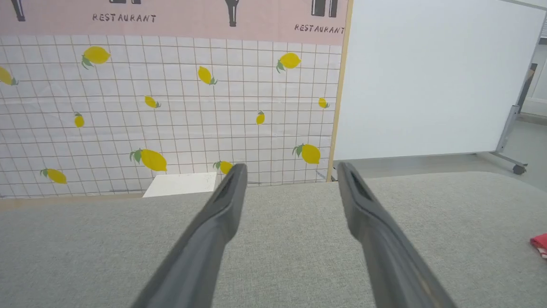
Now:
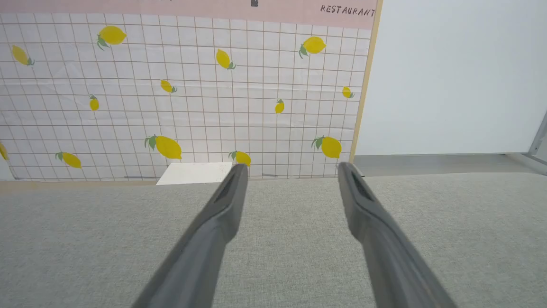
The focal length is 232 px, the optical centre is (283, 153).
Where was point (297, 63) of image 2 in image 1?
[275, 78]
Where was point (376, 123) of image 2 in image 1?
[352, 129]
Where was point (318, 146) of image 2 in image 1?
[298, 153]
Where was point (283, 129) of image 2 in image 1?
[264, 139]
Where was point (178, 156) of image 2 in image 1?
[164, 168]
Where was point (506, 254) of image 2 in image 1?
[444, 241]
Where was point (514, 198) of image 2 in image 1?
[461, 194]
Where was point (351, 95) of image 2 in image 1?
[327, 105]
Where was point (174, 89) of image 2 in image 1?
[158, 104]
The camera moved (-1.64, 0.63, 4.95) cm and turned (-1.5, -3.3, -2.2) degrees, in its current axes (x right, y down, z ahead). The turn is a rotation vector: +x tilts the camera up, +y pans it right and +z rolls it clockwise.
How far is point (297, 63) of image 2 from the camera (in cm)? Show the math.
In image 1: (275, 78)
Lens distortion: small
With the camera's turn undone = (275, 78) rotated by (1.5, 3.3, 2.2) degrees = (291, 71)
Parallax in y = 71 - 63 = 8 px, too small to triangulate
Depth by eye: about 74.0 cm
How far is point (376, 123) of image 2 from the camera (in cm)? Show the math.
In image 1: (352, 129)
Lens distortion: small
With the camera's turn undone = (352, 129) rotated by (1.5, 3.3, 2.2) degrees = (368, 125)
Parallax in x = 368 - 376 = -8 px, too small to triangulate
Depth by eye: about 105.3 cm
